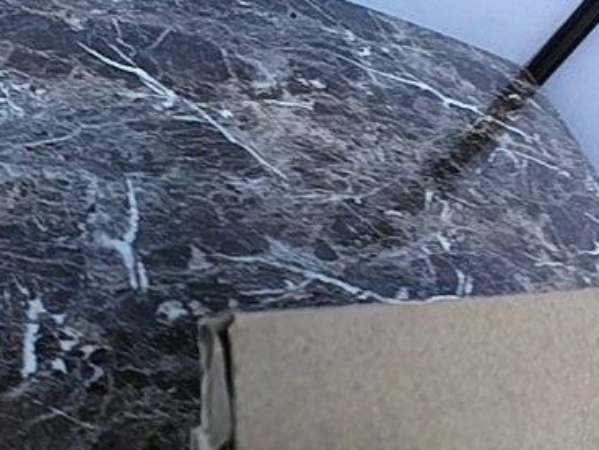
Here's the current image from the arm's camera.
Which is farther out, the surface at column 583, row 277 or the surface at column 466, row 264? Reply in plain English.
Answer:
I think the surface at column 583, row 277.
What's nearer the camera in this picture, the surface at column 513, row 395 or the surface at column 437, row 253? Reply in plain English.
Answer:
That's the surface at column 513, row 395.
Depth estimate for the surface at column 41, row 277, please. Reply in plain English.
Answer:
24.2 cm from the camera.
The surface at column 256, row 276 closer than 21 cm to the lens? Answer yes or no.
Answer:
No
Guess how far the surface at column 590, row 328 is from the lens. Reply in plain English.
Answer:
It's roughly 6.6 cm from the lens.
